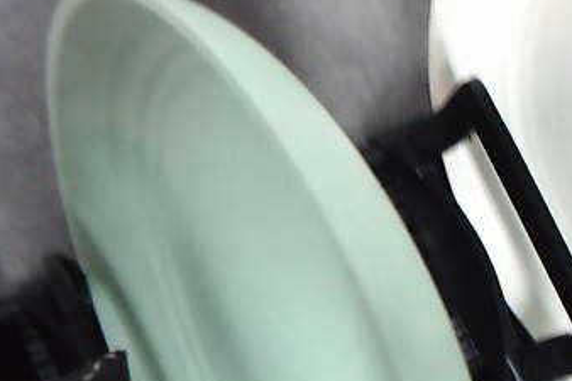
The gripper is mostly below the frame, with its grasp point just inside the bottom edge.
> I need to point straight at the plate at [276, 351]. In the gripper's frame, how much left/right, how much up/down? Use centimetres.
Move the gripper 3.2 cm left and 4.2 cm down.
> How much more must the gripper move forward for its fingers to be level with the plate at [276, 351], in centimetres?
That'd be 7.9 cm.
